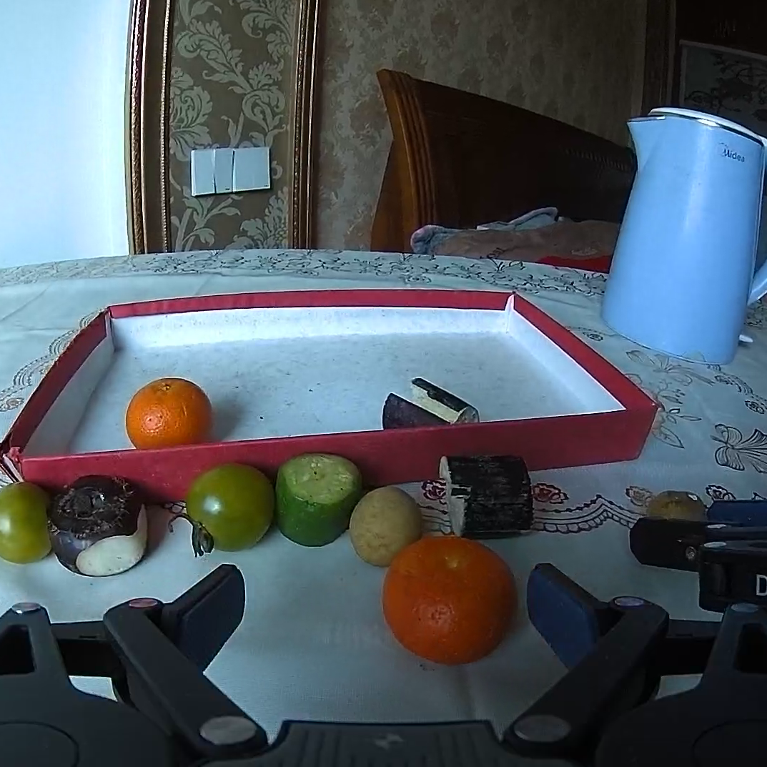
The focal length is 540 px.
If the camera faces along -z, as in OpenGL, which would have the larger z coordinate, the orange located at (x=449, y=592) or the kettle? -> the orange
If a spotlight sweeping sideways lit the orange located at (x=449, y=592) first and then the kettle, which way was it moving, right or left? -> right
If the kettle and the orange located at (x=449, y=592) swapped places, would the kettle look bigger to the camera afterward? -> yes
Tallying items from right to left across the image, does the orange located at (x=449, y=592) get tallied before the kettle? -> no
